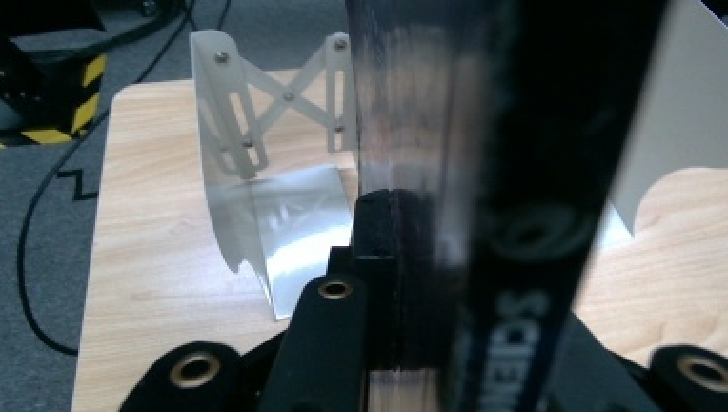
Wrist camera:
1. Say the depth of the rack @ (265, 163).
38.1 centimeters
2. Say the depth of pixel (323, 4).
146.2 centimeters
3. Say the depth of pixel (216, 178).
22.6 centimeters
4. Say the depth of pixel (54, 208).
104.4 centimeters
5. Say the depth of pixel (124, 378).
31.4 centimeters
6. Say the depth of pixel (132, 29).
131.8 centimeters
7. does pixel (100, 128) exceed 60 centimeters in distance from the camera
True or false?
true
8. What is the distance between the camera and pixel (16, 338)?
90.0 centimeters
